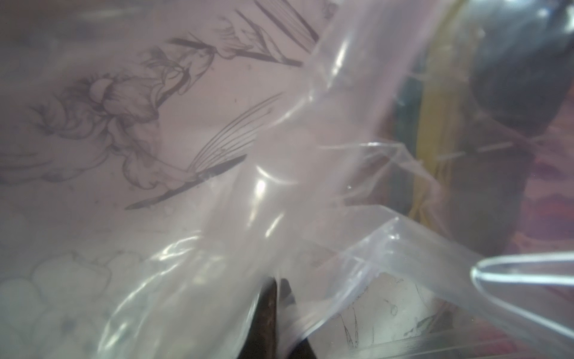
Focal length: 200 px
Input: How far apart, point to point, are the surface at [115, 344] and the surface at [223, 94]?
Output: 17.0 cm
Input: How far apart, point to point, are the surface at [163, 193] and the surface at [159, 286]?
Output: 6.0 cm
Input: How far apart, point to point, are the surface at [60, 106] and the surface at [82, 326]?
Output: 11.7 cm
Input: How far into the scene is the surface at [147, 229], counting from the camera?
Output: 13.1 cm
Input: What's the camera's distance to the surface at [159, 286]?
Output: 13.7 cm
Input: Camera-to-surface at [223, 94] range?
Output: 15.4 cm
